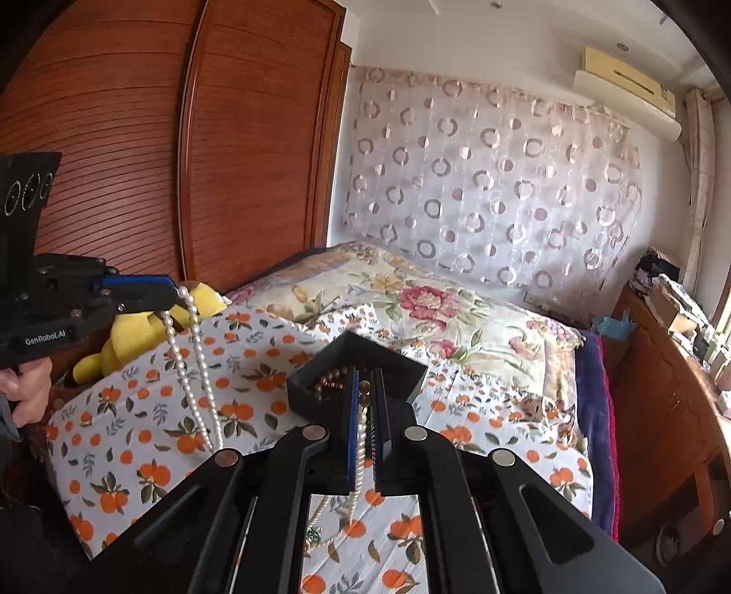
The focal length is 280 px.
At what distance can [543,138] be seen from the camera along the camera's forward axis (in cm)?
135.0

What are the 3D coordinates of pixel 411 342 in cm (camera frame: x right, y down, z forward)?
(14.5, 10.2, 84.6)

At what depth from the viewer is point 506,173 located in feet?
5.252

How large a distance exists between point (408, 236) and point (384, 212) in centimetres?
27.5

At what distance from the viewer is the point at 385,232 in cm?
224.0

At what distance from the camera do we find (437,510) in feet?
0.163

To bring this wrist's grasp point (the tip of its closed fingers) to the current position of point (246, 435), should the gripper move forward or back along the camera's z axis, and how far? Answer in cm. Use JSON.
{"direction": "forward", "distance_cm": 15.7}

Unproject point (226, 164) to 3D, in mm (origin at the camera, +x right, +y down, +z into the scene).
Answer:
(-493, -516, 829)

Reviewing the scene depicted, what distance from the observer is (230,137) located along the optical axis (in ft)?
2.573

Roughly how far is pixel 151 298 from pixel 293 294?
860 millimetres

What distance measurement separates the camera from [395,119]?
1796 millimetres

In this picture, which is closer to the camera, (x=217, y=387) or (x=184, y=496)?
(x=184, y=496)

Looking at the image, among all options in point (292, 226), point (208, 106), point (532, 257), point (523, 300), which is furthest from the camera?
point (523, 300)

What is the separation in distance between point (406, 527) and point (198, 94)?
112.4 centimetres

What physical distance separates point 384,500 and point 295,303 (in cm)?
79.7

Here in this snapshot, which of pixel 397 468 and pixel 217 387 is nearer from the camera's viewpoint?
pixel 397 468

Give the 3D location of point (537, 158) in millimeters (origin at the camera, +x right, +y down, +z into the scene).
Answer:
(1173, -1012, 1440)

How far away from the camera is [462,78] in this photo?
1426 mm

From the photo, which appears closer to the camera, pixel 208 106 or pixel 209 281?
pixel 208 106

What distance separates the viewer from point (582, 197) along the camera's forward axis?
136.9 cm

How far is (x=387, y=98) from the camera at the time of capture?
5.713 ft

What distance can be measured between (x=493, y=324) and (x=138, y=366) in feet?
3.860

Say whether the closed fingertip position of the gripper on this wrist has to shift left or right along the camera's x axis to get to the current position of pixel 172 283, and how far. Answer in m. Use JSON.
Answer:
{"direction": "left", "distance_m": 0.123}

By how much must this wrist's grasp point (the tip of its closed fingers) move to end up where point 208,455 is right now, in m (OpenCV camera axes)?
(-0.177, 0.130, 0.120)

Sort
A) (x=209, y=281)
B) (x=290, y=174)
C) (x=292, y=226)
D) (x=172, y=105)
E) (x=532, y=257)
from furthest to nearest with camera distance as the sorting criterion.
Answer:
(x=532, y=257) → (x=292, y=226) → (x=290, y=174) → (x=209, y=281) → (x=172, y=105)

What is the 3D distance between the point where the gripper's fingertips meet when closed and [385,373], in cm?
25.6

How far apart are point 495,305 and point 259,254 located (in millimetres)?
1109
